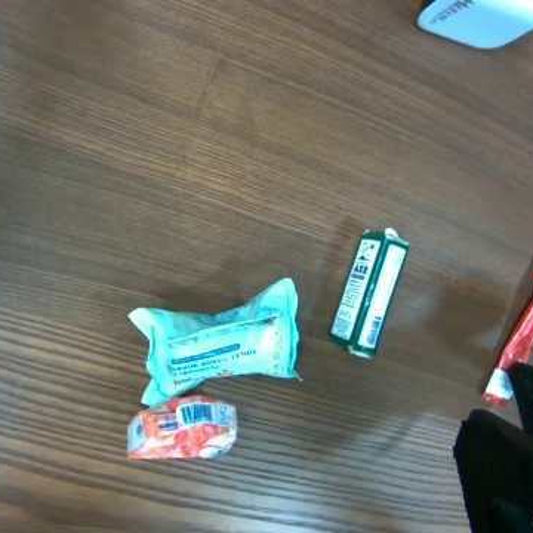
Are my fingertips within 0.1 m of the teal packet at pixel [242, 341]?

no

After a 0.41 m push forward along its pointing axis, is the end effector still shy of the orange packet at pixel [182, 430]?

no

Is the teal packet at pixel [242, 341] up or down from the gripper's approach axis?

down

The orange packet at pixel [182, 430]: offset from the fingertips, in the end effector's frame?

left: 0.027 m, then down: 0.172 m, then forward: 0.176 m

